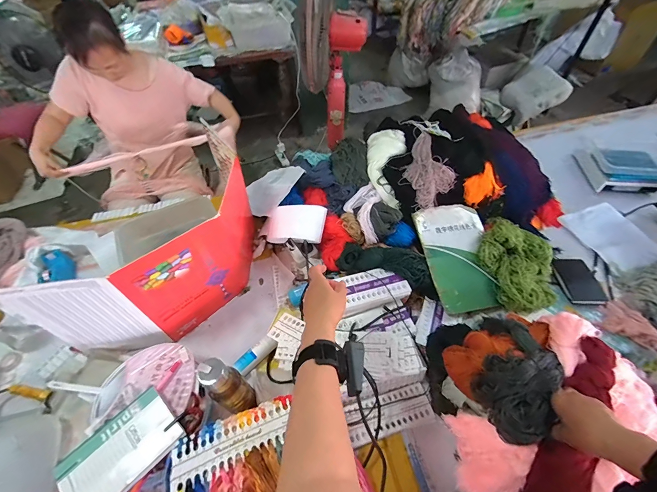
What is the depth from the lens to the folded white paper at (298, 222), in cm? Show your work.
Edges: (262, 227), (324, 227)
Actual size across the view: about 18.1 cm
Size in pixels = 324 - 262 = 62 px
Focal length: about 300 px
Depth = focal length * actual size / size in pixels = 300 * 18.1 / 62 = 87.6 cm
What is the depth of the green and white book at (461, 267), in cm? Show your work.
Edges: (444, 206), (468, 313)
Actual size across the view: about 30.3 cm
Size in pixels = sqrt((468 - 444)^2 + (313 - 206)^2) = 110 px
Depth = focal length * actual size / size in pixels = 300 * 30.3 / 110 = 82.6 cm
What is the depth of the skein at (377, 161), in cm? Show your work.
Edges: (391, 129), (391, 207)
Actual size across the view: about 25.0 cm
Size in pixels = 207 - 129 = 78 px
Depth = focal length * actual size / size in pixels = 300 * 25.0 / 78 = 96.2 cm
